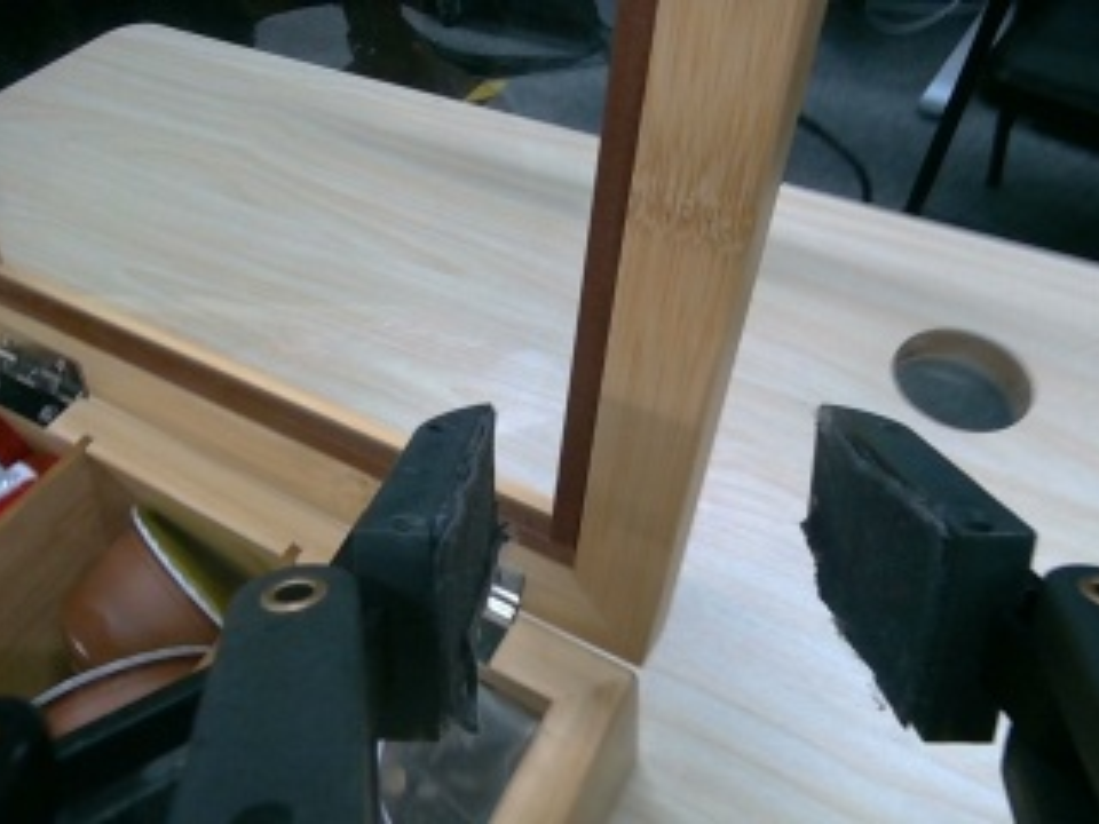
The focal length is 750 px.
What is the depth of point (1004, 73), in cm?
82.3
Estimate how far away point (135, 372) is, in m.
0.183
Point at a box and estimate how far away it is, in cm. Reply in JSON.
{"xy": [214, 437], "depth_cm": 17.8}
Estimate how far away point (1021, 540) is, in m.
0.068
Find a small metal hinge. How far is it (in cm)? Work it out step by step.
Position in the image: (32, 382)
Opposite edges: (18, 409), (47, 351)
Span in pixels = sqrt((47 - 18)**2 + (409 - 351)**2) = 65 px
Physical span ~ 1.7 cm
Depth = focal length * physical span / span in pixels = 750 * 1.7 / 65 = 19.6 cm
